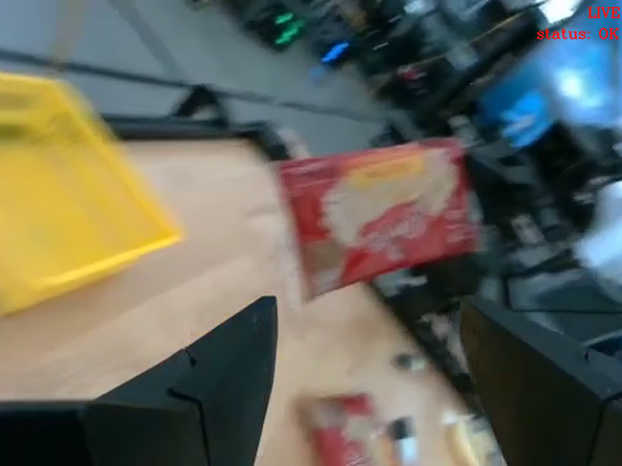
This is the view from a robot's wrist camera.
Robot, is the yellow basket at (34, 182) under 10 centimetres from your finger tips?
Nope
